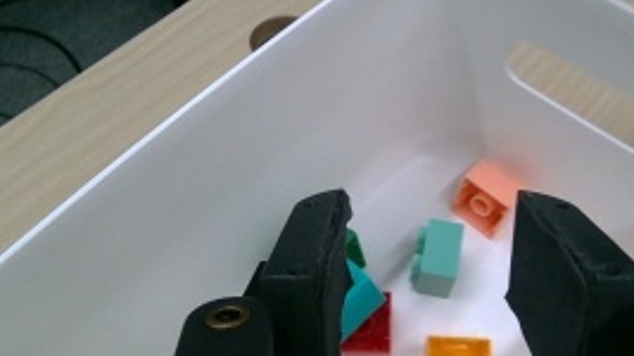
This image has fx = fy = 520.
The breadth of the square teal plastic brick at pixel 438,250 is about 0.9 in.
The span of the square teal plastic brick at pixel 438,250 along its longest direction is 1.5 in.
distance from the square teal plastic brick at pixel 438,250 to the white plastic bin at pixel 378,98 is roughly 3.3 in
